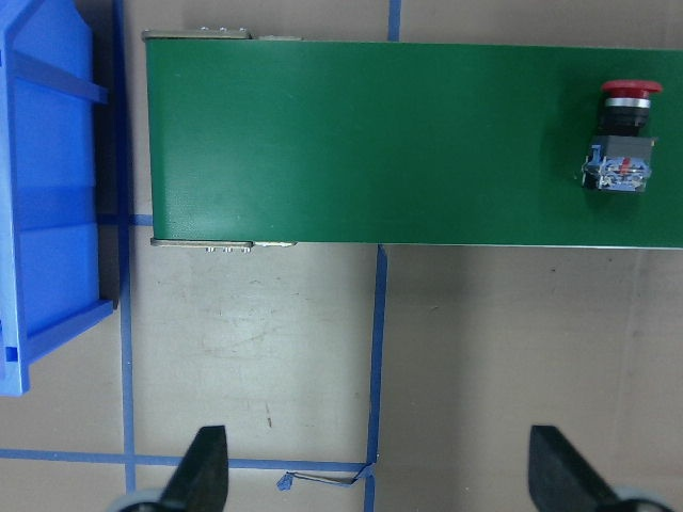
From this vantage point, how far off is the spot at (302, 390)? I'd estimate 18.9 inches.
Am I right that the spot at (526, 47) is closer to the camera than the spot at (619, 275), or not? yep
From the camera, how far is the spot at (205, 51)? Roughly 14.4 inches.
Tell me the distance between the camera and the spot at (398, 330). About 18.5 inches.
